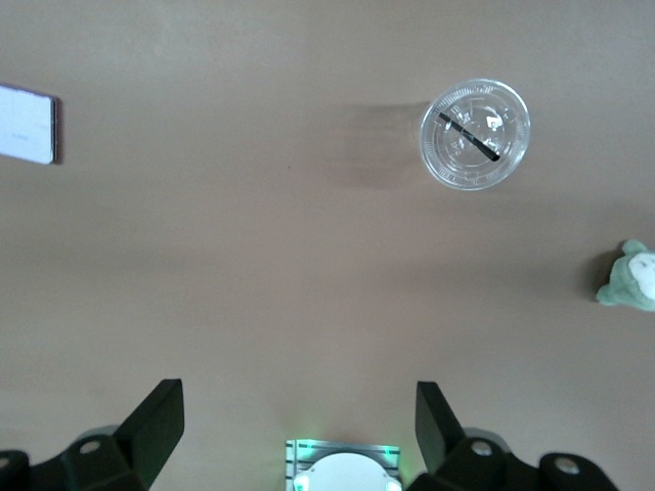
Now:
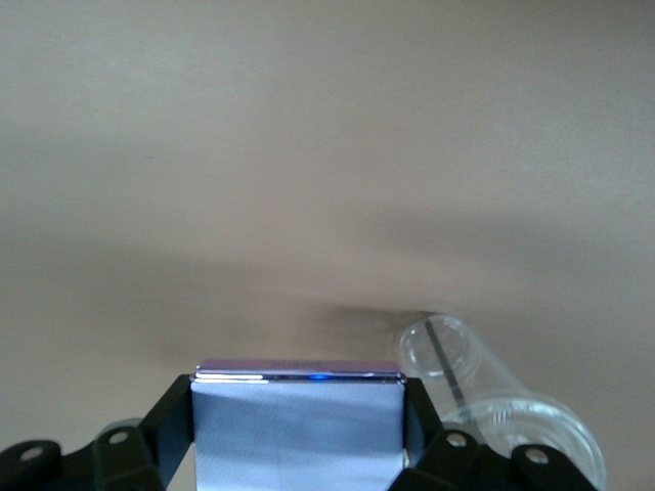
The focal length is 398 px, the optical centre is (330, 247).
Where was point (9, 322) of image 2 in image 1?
[161, 154]
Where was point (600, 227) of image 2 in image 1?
[541, 17]
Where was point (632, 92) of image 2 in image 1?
out of view
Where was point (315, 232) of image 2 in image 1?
[349, 54]
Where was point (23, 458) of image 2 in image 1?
on the gripper
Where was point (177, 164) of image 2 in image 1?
[254, 21]
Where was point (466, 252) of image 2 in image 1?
[450, 52]
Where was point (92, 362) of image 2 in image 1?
[215, 174]
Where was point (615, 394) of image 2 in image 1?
[569, 143]
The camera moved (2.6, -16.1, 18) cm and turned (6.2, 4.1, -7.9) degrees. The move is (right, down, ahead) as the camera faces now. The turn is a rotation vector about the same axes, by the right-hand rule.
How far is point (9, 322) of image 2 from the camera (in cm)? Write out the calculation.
In image 1: (161, 154)
Lens distortion: small
Corrected for the turn = (161, 154) rotated by (-6.2, -4.1, 7.9) degrees = (142, 172)
Disparity in y = 172 - 322 = -150 px
Pixels from centre = 172 - 247 = -75 px
Depth = (focal length * move down - pixels from centre * move ahead) / disparity = (398 * (-16.1) - (-75) * 18) / (-150) = (-6407.8 - (-1350)) / (-150) = -5057.8 / (-150) = 33.7 cm
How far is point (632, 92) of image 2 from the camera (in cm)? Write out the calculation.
In image 1: out of view, so can't triangulate
Depth ~ 27.9 cm
